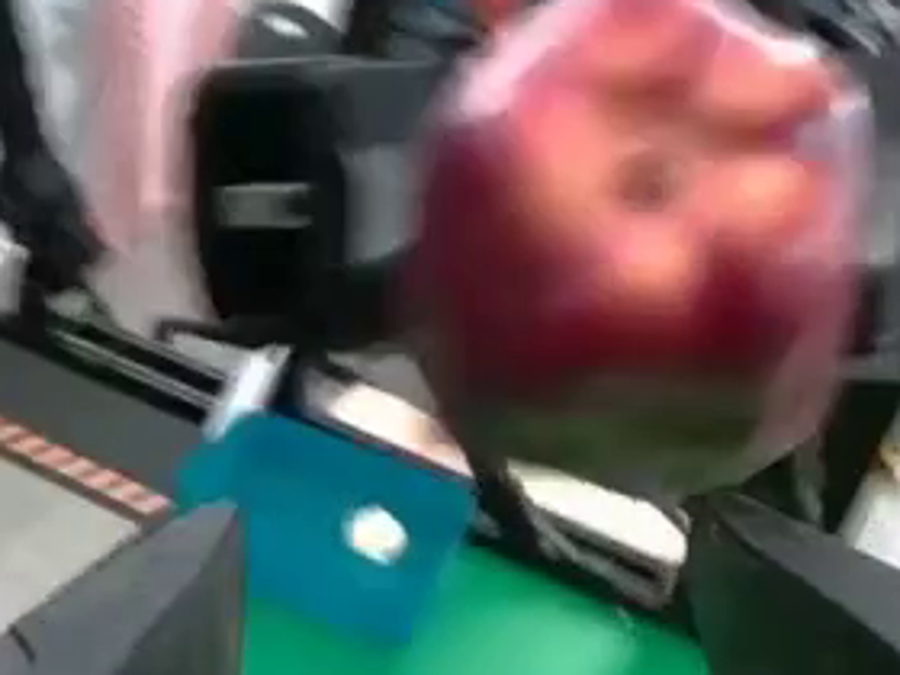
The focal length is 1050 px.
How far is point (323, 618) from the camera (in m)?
0.69
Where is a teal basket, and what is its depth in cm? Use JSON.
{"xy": [342, 496], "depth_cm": 78.5}
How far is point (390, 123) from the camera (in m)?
0.20
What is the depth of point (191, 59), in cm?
378.5
